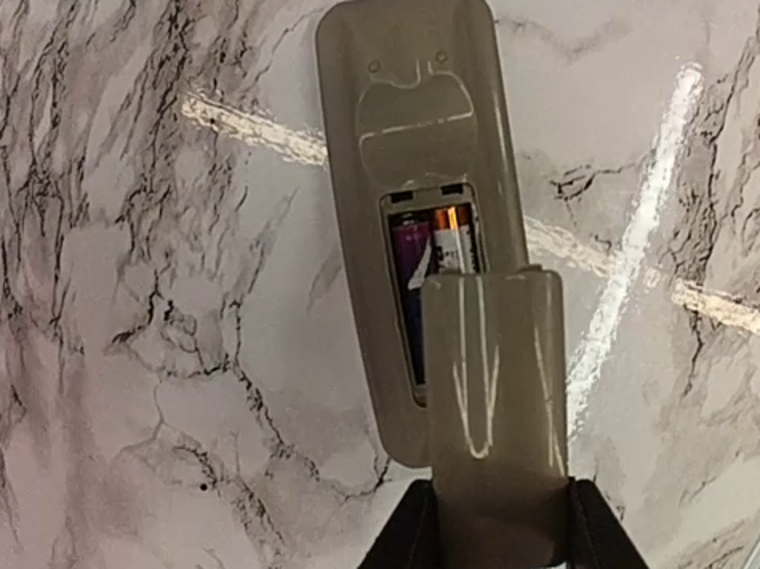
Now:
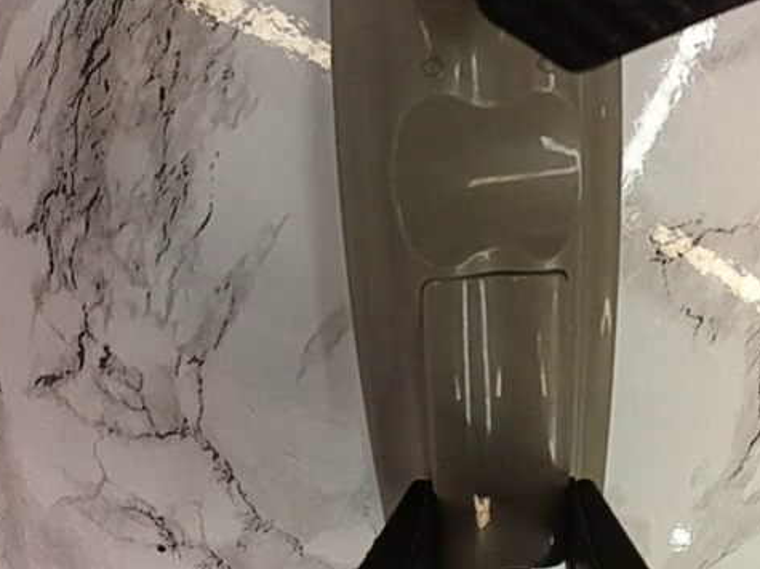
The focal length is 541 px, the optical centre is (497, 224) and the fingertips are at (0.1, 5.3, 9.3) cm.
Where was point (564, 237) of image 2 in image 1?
[468, 161]
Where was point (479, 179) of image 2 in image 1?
[407, 128]
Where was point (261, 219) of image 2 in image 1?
[280, 193]
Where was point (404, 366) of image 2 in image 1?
[379, 276]
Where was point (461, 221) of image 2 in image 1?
[399, 155]
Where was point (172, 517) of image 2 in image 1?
[213, 451]
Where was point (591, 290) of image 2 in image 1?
[494, 199]
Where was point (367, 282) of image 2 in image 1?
[343, 211]
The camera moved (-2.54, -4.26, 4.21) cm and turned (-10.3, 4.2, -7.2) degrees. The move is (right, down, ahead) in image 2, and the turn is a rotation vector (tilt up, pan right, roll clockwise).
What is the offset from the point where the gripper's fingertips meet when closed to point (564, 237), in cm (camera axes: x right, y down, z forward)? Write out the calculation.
Match in image 1: (468, 161)
Lens distortion: small
Without the rotation = (468, 161) rotated by (10.3, -4.2, 7.2) degrees = (441, 53)
Disparity in y = 53 - 237 = -184 px
Pixels from centre = 53 - 224 = -171 px
Depth = (focal length * move down - pixels from centre * move ahead) / disparity = (541 * (-4.26) - (-171) * 4.21) / (-184) = (-2304.66 - (-719.91)) / (-184) = -1584.75 / (-184) = 8.6 cm
Right of the camera = (x - centre x) * depth / focal length = (564 - 497) * 8.6 / 541 = 1.1 cm
Down from the camera = (y - centre y) * depth / focal length = (237 - 224) * 8.6 / 541 = 0.2 cm
Offset = (right, down, depth) - fingertips = (1.1, 0.2, 8.6) - (0.1, 5.3, 9.3) = (1.0, -5.1, -0.7) cm
Between the fingers? no
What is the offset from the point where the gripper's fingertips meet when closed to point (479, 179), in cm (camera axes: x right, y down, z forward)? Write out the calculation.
Match in image 1: (407, 128)
Lens distortion: small
Without the rotation = (407, 128) rotated by (10.3, -4.2, 7.2) degrees = (380, 7)
Disparity in y = 7 - 179 = -172 px
Pixels from centre = 7 - 224 = -217 px
Depth = (focal length * move down - pixels from centre * move ahead) / disparity = (541 * (-4.26) - (-217) * 4.21) / (-172) = (-2304.66 - (-913.57)) / (-172) = -1391.09 / (-172) = 8.1 cm
Right of the camera = (x - centre x) * depth / focal length = (479 - 497) * 8.1 / 541 = -0.3 cm
Down from the camera = (y - centre y) * depth / focal length = (179 - 224) * 8.1 / 541 = -0.7 cm
Offset = (right, down, depth) - fingertips = (-0.3, -0.7, 8.1) - (0.1, 5.3, 9.3) = (-0.4, -6.0, -1.2) cm
Between the fingers? no
